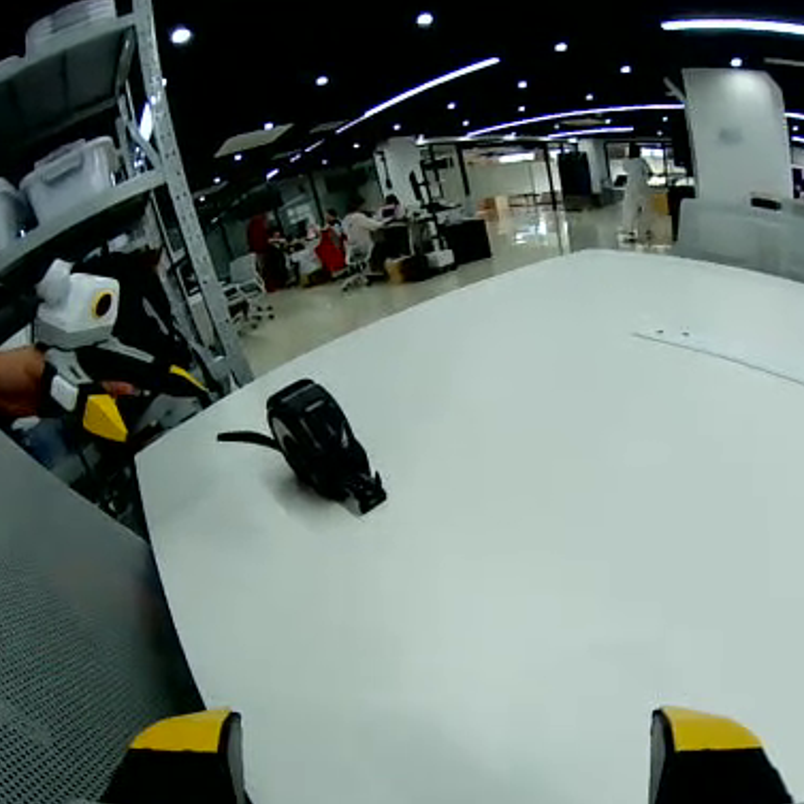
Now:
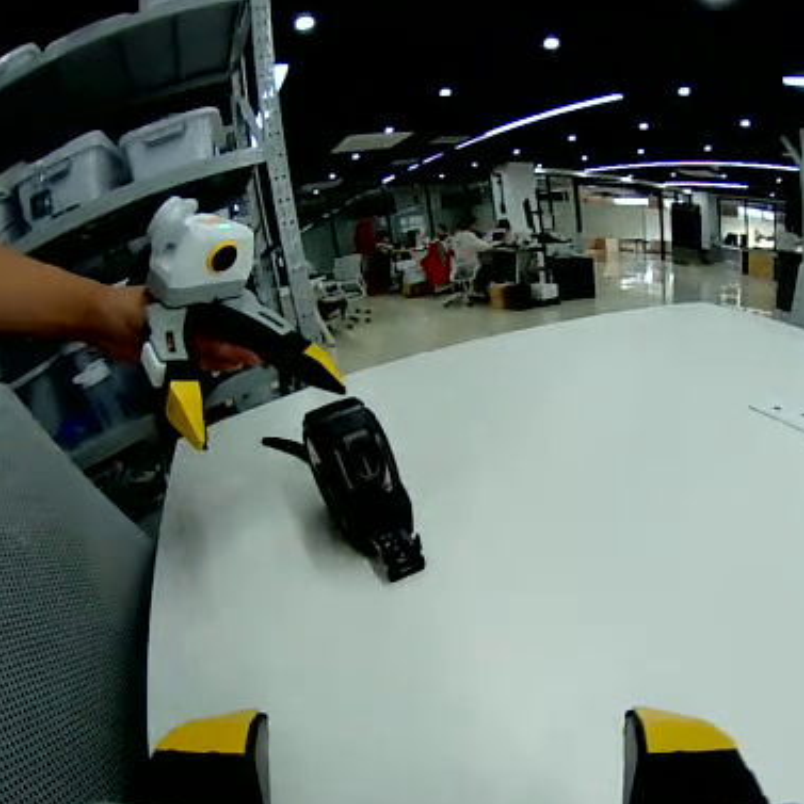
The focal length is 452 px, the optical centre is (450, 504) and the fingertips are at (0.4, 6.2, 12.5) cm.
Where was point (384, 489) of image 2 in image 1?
[343, 446]
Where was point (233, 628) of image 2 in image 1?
[232, 592]
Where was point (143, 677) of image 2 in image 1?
[177, 646]
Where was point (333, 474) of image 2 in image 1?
[301, 440]
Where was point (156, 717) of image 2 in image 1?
[196, 670]
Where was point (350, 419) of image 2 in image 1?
[306, 395]
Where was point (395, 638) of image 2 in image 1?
[369, 584]
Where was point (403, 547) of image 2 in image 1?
[367, 486]
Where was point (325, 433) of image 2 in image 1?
[288, 410]
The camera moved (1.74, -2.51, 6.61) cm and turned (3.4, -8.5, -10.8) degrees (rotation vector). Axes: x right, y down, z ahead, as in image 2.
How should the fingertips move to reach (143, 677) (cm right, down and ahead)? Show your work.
In image 1: (177, 646)
Lens distortion: too large to triangulate
Estimated depth ≈ 23.2 cm
Right of the camera ≈ -20.3 cm
Down from the camera ≈ 11.5 cm
Offset = (right, down, depth) - fingertips = (-20.3, 11.5, 23.2) - (0.4, 6.2, 12.5) = (-20.7, 5.3, 10.7) cm
Between the fingers? no
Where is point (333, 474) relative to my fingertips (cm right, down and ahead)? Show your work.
In image 1: (301, 440)
Lens distortion: too large to triangulate
Estimated depth ≈ 27.0 cm
Right of the camera ≈ -7.2 cm
Down from the camera ≈ -1.8 cm
Offset = (right, down, depth) - fingertips = (-7.2, -1.8, 27.0) - (0.4, 6.2, 12.5) = (-7.6, -8.0, 14.5) cm
Between the fingers? no
